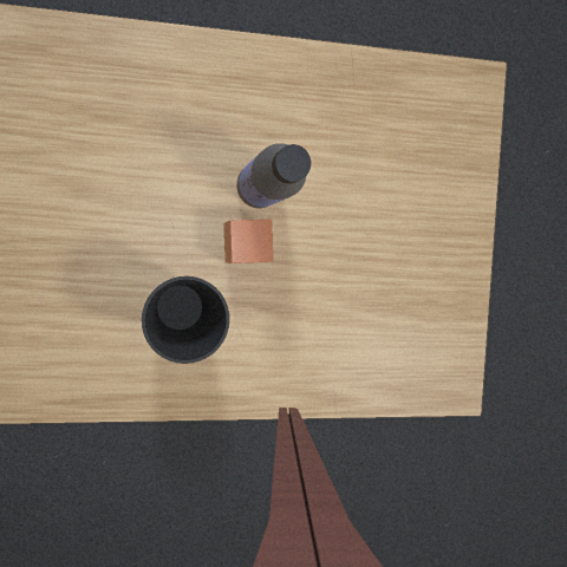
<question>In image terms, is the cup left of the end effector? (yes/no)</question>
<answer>Yes.</answer>
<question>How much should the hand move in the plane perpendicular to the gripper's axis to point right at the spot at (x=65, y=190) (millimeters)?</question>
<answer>Left 192mm, then up 32mm.</answer>
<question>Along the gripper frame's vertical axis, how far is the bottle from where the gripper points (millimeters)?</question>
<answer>Up 56mm.</answer>
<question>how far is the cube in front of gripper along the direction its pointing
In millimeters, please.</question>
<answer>297mm.</answer>
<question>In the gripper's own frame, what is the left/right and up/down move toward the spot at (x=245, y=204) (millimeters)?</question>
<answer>Left 9mm, then up 13mm.</answer>
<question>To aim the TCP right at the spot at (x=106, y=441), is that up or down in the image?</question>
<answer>Down.</answer>
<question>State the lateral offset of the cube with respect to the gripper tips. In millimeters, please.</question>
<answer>Left 6mm.</answer>
